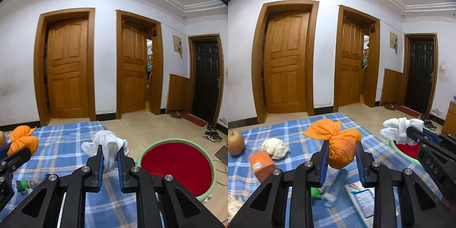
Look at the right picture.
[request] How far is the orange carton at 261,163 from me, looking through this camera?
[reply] 0.13 m
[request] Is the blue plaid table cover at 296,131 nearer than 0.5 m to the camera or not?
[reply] yes
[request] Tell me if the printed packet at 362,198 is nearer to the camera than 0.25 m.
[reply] yes
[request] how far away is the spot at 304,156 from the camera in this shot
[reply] 0.22 m
